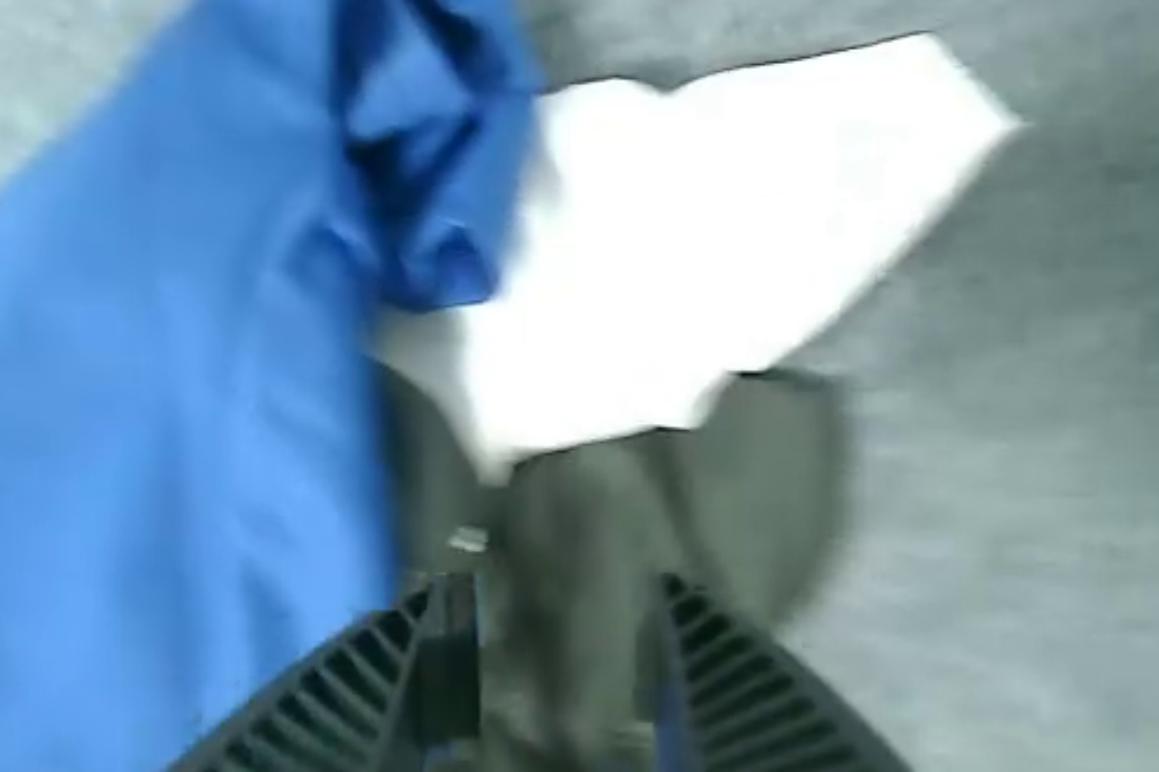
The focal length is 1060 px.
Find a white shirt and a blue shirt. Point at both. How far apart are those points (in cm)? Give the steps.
White shirt: at (728, 238), depth ≈ 24.3 cm
Blue shirt: at (97, 540), depth ≈ 21.0 cm
Difference in the image plane ≈ 14.6 cm
Depth difference = 24.3 - 21.0 = 3.3 cm
Straight-line distance = √(difference in the image plane² + depth difference²) = √(14.6² + 3.3²) = 15.0 cm
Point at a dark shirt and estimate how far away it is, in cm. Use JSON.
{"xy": [751, 496], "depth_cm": 24.2}
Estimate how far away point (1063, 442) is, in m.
0.230
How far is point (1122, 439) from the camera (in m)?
0.225
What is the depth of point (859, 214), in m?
0.238
